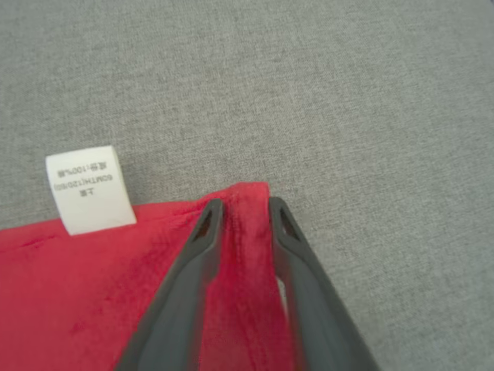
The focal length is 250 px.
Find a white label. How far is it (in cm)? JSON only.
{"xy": [84, 171], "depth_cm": 8.9}
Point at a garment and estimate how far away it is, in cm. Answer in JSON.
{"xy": [31, 295], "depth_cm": 9.6}
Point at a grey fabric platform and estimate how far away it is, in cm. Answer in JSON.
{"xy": [358, 102], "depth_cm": 13.6}
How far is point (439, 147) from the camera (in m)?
0.134
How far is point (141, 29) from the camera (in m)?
0.138
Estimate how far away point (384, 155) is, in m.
0.129
